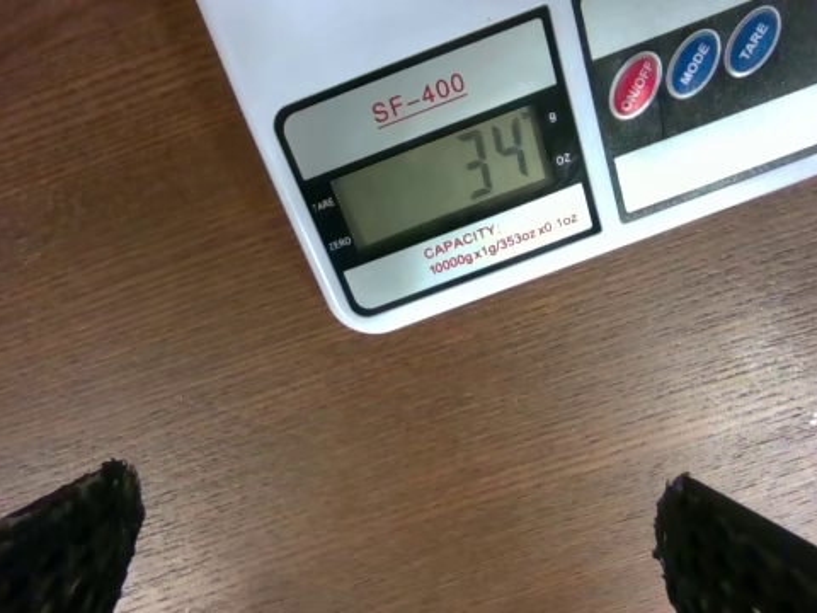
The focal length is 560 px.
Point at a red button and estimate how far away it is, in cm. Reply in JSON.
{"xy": [637, 82], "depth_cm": 13.3}
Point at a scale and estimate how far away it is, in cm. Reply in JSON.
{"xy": [497, 135], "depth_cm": 13.5}
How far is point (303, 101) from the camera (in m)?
0.130
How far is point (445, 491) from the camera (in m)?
0.179
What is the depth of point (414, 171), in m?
0.137
